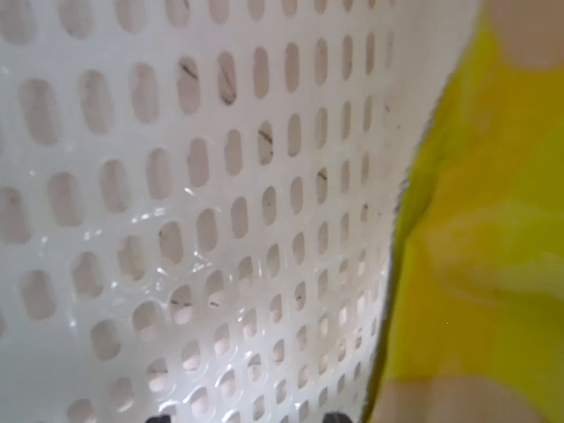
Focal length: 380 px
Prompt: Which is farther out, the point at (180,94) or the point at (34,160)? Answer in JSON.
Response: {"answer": "point at (180,94)"}

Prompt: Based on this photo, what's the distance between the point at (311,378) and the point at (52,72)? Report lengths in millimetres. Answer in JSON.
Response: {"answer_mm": 121}

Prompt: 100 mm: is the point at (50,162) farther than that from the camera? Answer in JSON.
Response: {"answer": false}

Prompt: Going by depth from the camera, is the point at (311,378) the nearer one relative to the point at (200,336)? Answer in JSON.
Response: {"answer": false}

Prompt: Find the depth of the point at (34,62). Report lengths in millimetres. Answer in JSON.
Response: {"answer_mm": 64}

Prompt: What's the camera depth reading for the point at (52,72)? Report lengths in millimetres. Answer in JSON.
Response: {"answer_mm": 66}

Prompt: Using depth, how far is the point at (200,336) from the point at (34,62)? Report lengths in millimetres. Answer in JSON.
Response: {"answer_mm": 82}

